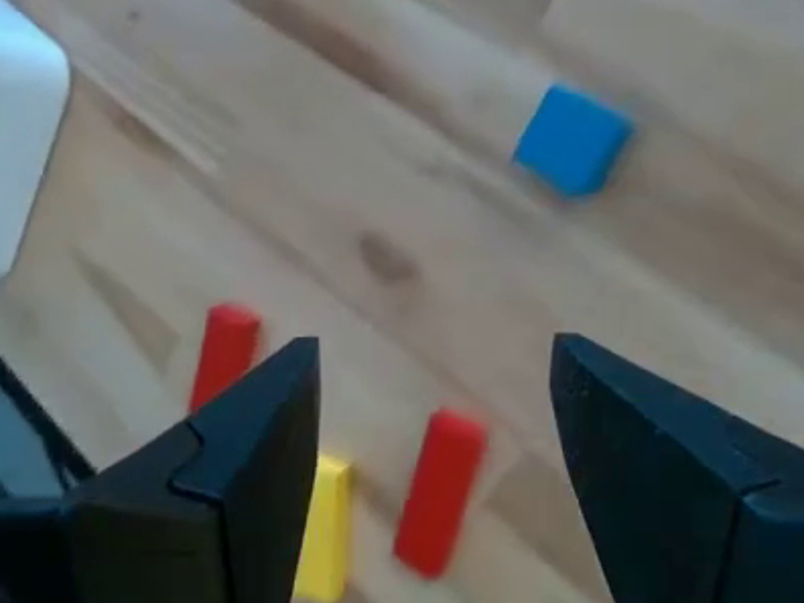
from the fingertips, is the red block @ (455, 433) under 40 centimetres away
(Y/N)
Y.
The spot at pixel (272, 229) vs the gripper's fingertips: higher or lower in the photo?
Higher.
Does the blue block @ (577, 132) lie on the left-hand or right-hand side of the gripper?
right
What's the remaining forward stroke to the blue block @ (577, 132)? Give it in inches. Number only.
5.6
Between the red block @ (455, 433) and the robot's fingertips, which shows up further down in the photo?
The red block @ (455, 433).
